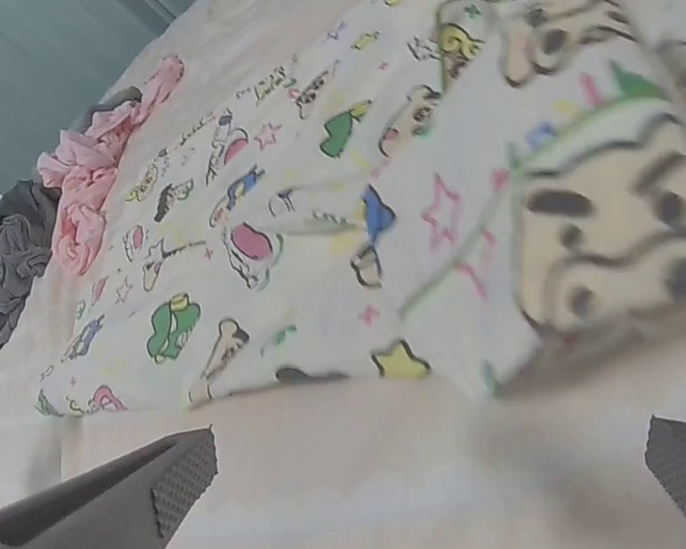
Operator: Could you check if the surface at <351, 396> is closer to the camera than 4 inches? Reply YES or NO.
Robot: NO
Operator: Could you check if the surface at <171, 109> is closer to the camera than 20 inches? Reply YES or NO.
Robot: NO
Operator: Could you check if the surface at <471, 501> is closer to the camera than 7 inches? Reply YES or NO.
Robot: YES
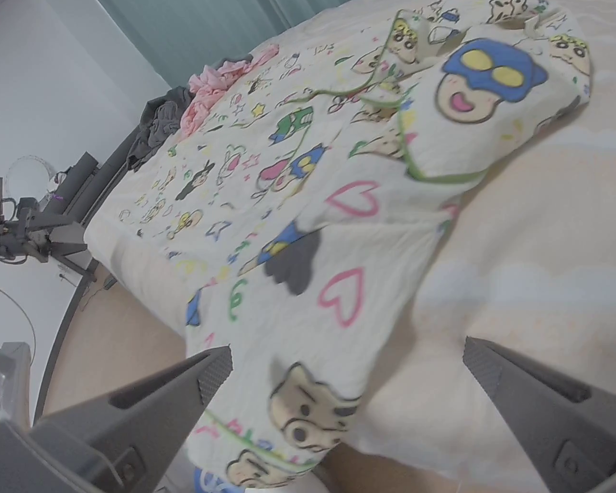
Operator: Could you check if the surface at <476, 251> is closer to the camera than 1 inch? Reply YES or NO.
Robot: NO
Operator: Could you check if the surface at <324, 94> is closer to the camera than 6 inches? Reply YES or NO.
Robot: NO
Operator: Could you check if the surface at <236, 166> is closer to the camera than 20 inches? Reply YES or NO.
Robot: YES
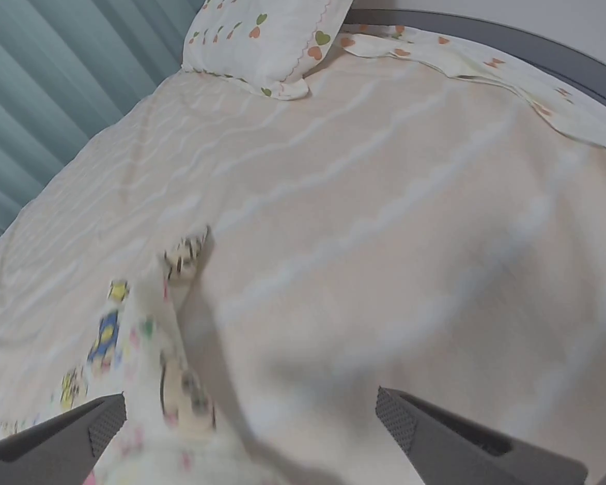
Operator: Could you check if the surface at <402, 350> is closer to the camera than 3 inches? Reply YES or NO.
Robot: NO
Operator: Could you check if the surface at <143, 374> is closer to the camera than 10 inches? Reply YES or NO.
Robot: YES
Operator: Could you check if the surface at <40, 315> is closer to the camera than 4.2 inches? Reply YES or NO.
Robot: NO
